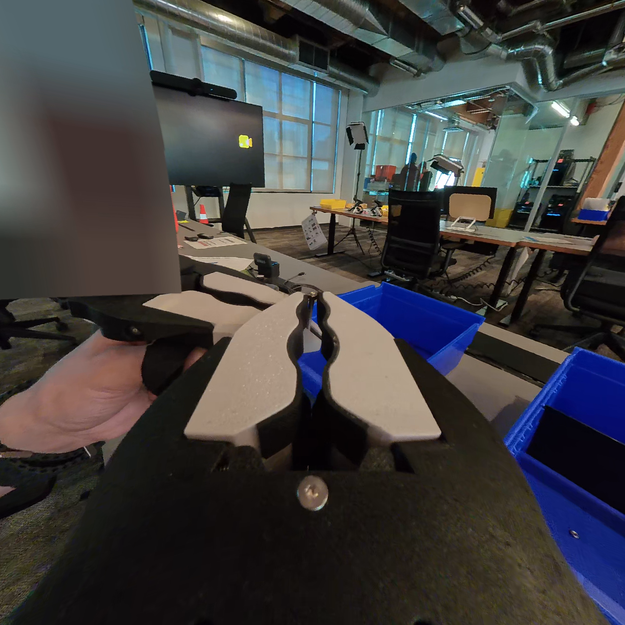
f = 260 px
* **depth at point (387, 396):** 0.07 meters
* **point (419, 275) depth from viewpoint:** 2.15 meters
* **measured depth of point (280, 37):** 3.84 meters
